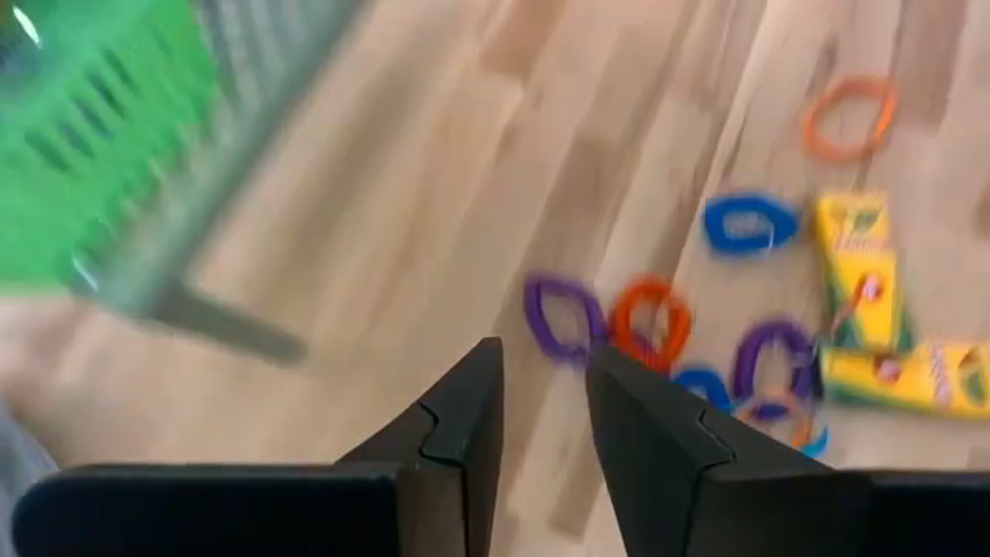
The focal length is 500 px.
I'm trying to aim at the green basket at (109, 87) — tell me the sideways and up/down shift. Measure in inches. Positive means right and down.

[-4.6, -2.3]

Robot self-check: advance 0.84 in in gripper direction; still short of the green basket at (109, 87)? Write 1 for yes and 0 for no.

1

